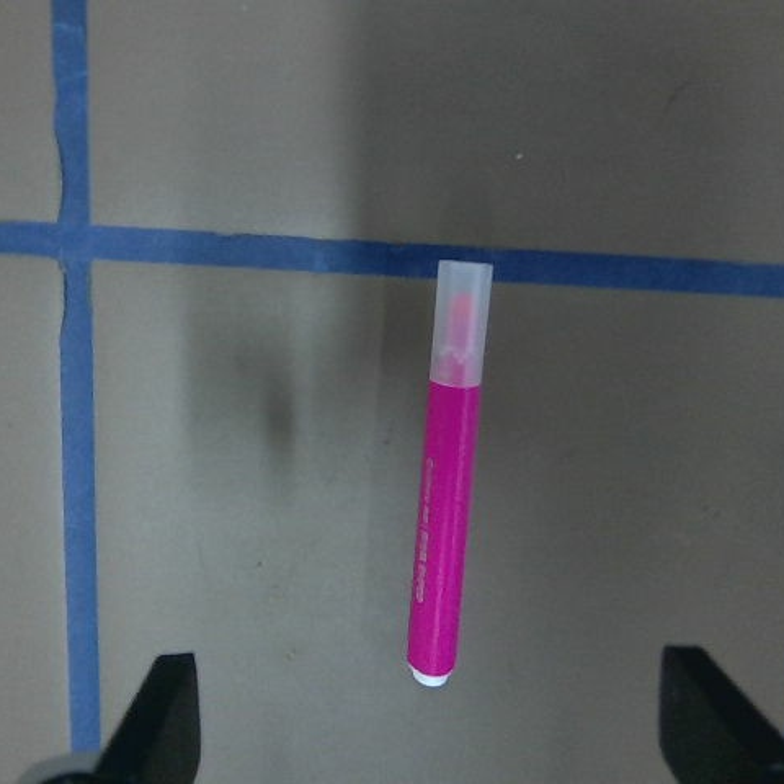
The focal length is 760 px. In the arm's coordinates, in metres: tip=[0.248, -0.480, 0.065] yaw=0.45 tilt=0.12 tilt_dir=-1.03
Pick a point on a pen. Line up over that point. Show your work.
Pen: pixel (443, 525)
Going straight down, the gripper lands at: (403, 532)
Offset right in the image ≈ 0.011 m
Offset up in the image ≈ 0.006 m
Image right, in the arm's axes = (cos(yaw), sin(yaw)) = (cos(0.45), sin(0.45)) = (0.900, 0.435)
Image up, in the arm's axes = (-sin(yaw), cos(yaw)) = (-0.435, 0.900)
Move = offset right × image right + offset up × image up = 0.011 × (0.900, 0.435) + 0.006 × (-0.435, 0.900) = (0.007, 0.010) m
New position = tip + move = (0.248, -0.480) + (0.007, 0.010) = (0.255, -0.470) m
Distance to move = √(0.007² + 0.010²) = 0.012 m
Lined up before the move (within 0.02 m)? 0.012 < 0.02, so yes
